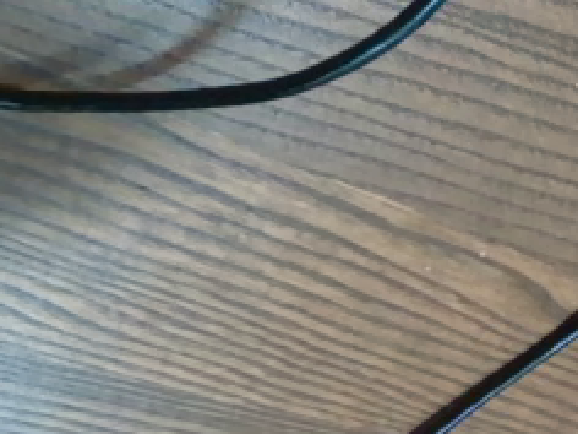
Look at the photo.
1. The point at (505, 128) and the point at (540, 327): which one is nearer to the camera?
The point at (505, 128) is closer to the camera.
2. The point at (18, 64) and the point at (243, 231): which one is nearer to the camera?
The point at (18, 64) is closer to the camera.
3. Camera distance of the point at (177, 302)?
About 0.217 m.
